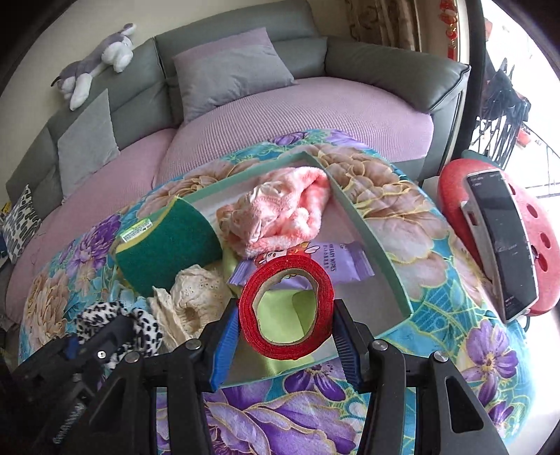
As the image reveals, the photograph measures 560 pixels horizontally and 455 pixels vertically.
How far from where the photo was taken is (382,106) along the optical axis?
17.44 inches

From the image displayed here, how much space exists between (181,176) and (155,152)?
0.356 metres

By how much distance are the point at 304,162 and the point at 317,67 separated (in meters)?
0.843

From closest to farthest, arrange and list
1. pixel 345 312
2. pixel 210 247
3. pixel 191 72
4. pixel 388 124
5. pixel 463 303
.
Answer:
pixel 345 312, pixel 463 303, pixel 210 247, pixel 388 124, pixel 191 72

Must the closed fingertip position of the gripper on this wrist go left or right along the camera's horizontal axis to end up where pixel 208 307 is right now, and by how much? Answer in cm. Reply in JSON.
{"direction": "left", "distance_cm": 6.4}

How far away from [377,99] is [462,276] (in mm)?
545

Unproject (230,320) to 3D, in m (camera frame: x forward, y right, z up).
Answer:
(0.097, -0.026, -0.035)

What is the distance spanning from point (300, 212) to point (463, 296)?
164 millimetres

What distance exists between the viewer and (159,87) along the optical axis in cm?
64.0

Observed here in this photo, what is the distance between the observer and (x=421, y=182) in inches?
27.90

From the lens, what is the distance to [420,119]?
452 millimetres

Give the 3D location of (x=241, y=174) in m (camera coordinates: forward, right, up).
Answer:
(0.265, -0.055, 0.094)

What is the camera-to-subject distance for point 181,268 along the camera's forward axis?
18.9 centimetres

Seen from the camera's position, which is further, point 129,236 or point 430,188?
point 430,188

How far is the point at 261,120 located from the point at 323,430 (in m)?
0.551

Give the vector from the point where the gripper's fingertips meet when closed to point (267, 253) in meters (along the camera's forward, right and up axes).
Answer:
(0.052, -0.015, 0.031)

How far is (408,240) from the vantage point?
18.0 cm

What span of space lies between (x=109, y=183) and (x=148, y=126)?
417 millimetres

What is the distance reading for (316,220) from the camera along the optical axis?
0.191 meters

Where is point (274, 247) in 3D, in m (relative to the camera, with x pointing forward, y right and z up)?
(0.181, -0.008, -0.001)

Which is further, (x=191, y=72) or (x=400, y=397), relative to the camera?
(x=191, y=72)

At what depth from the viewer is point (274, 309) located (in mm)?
158

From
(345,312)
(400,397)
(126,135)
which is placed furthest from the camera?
(126,135)

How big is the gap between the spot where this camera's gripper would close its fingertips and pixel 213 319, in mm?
71

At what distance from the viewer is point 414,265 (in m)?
0.163

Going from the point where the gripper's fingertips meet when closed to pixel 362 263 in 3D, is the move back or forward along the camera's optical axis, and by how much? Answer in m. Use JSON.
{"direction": "forward", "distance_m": 0.031}

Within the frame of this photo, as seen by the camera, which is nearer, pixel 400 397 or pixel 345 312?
pixel 400 397
